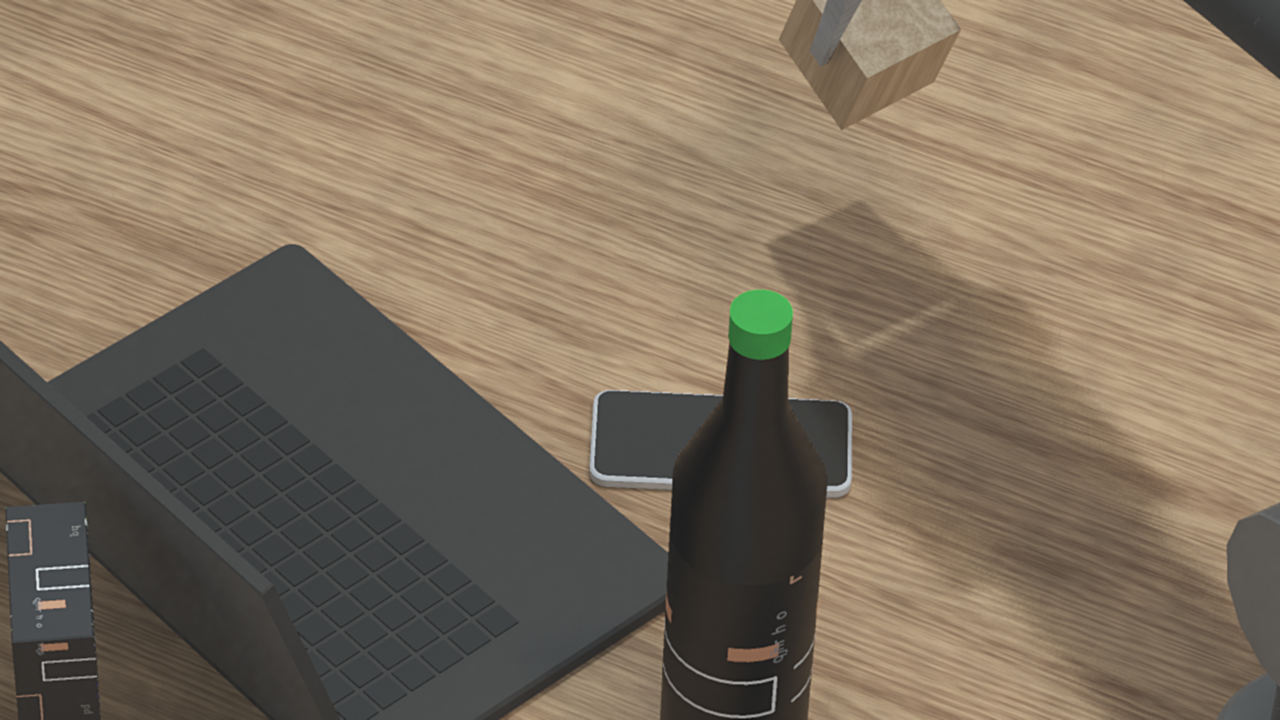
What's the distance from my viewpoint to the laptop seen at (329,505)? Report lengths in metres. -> 2.64
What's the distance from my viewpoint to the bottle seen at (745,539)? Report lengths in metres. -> 2.40
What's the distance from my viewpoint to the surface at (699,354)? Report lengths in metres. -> 2.75
